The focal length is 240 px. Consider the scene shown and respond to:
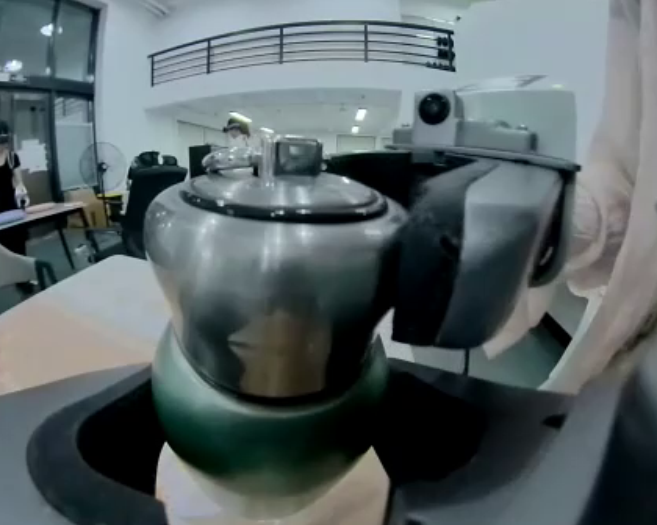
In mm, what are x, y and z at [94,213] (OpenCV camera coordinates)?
(-3487, -726, 2397)

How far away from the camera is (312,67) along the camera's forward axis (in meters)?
3.28

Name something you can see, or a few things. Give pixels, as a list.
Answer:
- bottle (269, 433)

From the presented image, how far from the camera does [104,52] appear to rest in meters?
1.96

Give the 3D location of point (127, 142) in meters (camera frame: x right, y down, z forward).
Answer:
(-3.747, -2.343, 3.110)

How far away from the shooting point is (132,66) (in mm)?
2651

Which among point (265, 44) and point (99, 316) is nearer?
point (99, 316)

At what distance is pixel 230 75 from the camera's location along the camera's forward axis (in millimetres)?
3292

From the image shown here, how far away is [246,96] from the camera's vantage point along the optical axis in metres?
3.60

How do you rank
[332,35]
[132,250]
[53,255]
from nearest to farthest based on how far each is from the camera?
[132,250] < [53,255] < [332,35]

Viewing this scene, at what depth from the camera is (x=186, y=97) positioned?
3.38 metres

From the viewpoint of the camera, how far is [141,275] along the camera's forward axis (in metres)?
0.41

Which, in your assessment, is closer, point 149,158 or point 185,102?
point 149,158

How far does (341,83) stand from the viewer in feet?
11.10

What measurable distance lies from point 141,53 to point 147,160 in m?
3.93

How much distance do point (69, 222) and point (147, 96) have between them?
3155 mm

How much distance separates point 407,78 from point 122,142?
17.270 feet

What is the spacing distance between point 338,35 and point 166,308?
4.88m
